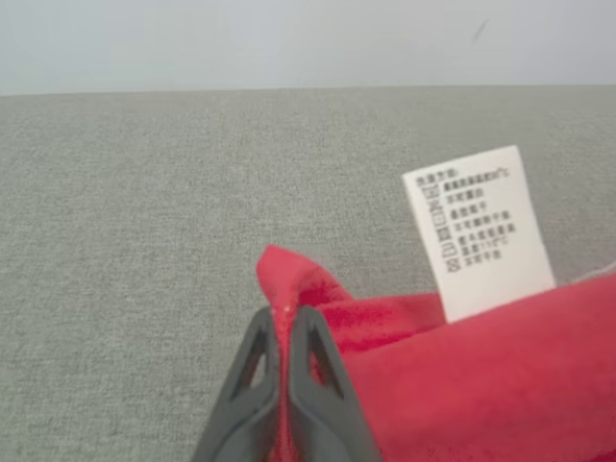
the surface at [550, 46] depth: 21.1 in.
deeper of the surface at [207, 264] and the surface at [191, 49]: The surface at [191, 49].
direct distance the surface at [550, 46]–the surface at [207, 264]: 18.9 in.
measured distance the surface at [124, 436] to the surface at [191, 49]: 16.7 in.
which farther the surface at [575, 229] vs the surface at [124, 436]: The surface at [575, 229].
estimated 3D distance, the surface at [313, 155] to the surface at [60, 209]: 4.9 in.
the surface at [313, 155] vs the surface at [60, 209] farther: The surface at [313, 155].
